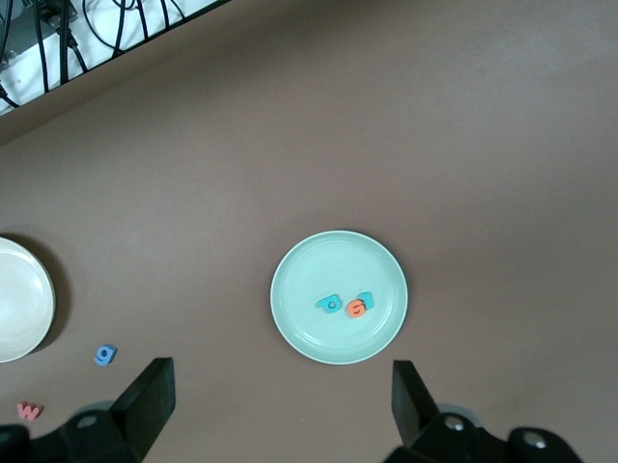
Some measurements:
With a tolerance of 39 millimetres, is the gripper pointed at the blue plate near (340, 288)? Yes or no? no
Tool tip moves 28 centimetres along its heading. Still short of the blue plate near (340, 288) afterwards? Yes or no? yes
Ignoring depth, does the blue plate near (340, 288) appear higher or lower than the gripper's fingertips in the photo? higher
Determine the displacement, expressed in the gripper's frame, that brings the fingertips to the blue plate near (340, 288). right 58 millimetres, then down 70 millimetres, then forward 393 millimetres
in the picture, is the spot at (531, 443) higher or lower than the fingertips lower
